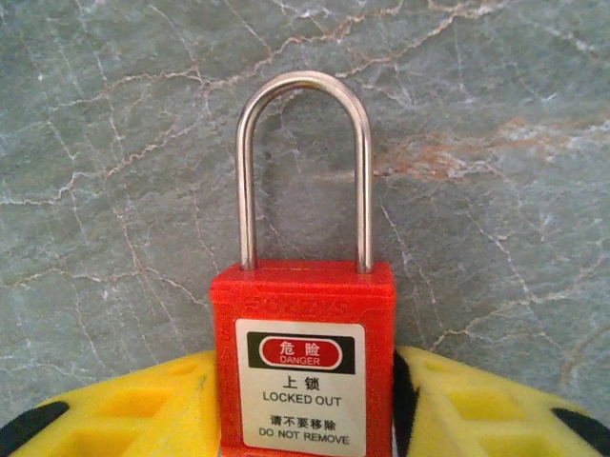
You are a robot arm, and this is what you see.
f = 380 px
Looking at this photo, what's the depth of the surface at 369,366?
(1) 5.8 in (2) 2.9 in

(2)

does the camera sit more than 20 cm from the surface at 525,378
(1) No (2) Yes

(1)

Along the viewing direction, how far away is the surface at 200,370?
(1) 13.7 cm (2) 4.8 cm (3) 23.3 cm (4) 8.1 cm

(4)

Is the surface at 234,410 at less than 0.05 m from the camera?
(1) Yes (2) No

(2)

